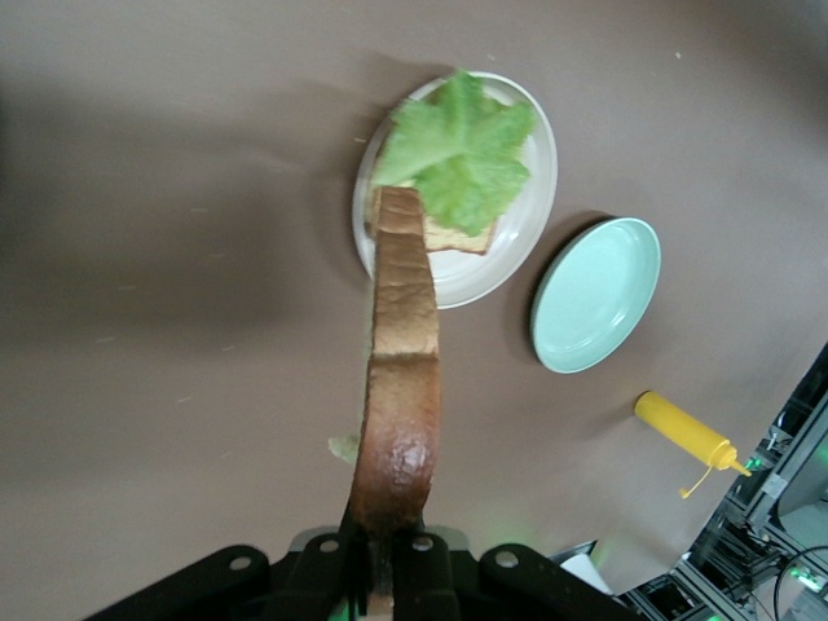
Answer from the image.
### Set the gripper width for the bread slice at (401, 421): how wide is it? Reply in plain English.
About 0.019 metres.

### Which is closest to the camera between the blue plate and the bread slice at (401, 421)? Reply in plain English.
The bread slice is in front.

